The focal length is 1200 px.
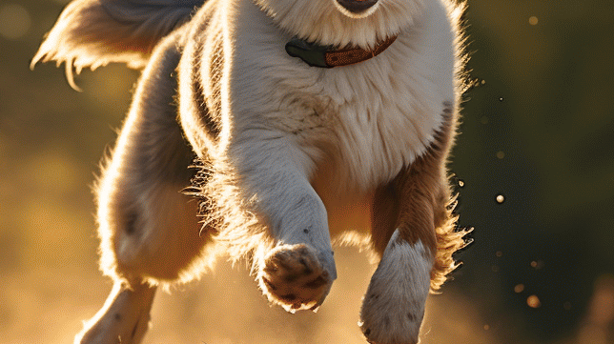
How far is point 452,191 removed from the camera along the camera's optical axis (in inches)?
196

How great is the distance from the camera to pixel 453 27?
4.77 metres

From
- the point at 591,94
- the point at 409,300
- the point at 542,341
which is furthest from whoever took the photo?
the point at 591,94

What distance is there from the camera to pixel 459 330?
14.4 m

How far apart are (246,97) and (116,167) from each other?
1.50 meters

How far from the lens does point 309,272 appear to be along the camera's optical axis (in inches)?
146

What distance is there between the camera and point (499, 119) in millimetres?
17509

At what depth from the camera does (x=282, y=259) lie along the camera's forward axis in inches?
146

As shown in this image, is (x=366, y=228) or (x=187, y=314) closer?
(x=366, y=228)

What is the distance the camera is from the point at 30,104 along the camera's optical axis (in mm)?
23368

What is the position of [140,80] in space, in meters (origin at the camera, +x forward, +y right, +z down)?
(5.76, -0.77, -0.43)

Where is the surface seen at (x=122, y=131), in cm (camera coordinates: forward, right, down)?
(575, -86, -19)

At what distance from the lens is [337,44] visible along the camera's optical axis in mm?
4369

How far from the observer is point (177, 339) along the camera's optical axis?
10842 millimetres

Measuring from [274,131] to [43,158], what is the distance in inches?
780

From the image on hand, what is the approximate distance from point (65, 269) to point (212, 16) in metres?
17.6

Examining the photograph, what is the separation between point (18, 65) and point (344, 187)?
2013 centimetres

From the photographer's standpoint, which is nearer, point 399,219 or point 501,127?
point 399,219

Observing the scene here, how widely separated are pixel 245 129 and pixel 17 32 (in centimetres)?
2098

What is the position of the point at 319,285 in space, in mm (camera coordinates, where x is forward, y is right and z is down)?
(3749, 41, 353)

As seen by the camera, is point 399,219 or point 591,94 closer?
point 399,219

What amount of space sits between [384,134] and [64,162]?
63.5 ft

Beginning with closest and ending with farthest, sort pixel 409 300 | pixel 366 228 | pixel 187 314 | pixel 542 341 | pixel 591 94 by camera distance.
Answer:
pixel 409 300 → pixel 366 228 → pixel 187 314 → pixel 542 341 → pixel 591 94
